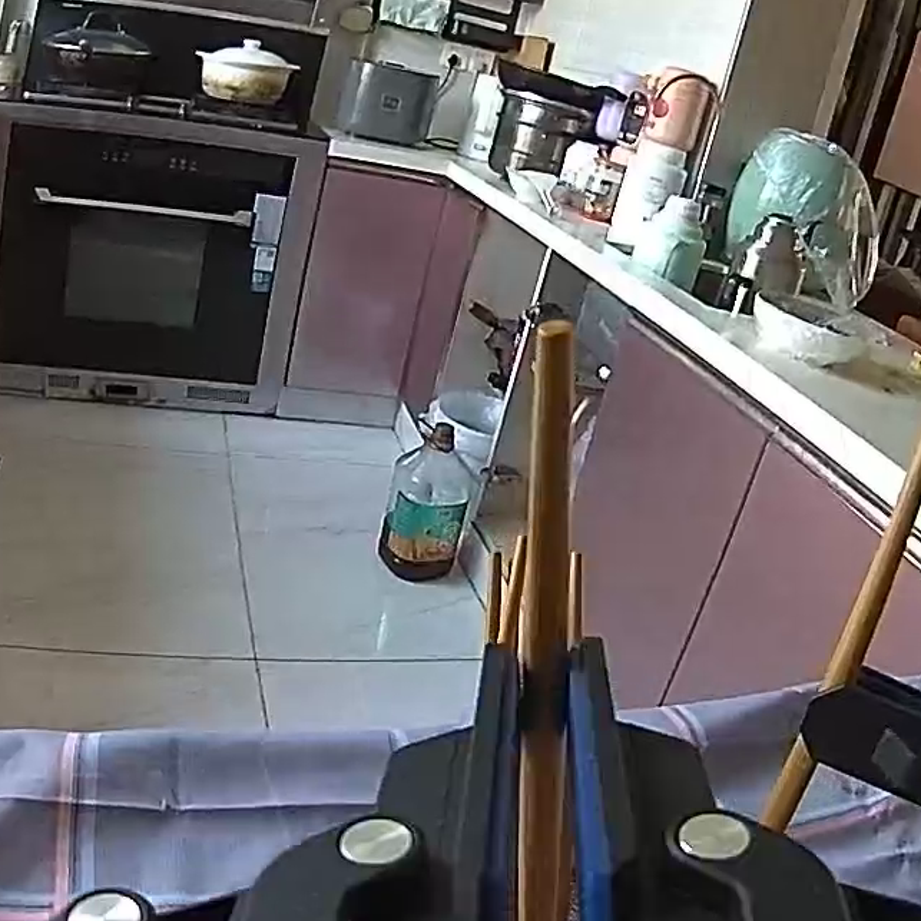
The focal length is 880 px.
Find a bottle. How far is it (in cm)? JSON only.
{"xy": [430, 494], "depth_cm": 182.6}
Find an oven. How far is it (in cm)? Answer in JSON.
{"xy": [152, 242], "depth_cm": 205.0}
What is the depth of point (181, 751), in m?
0.39
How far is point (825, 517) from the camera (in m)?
0.95
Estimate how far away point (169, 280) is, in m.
2.12
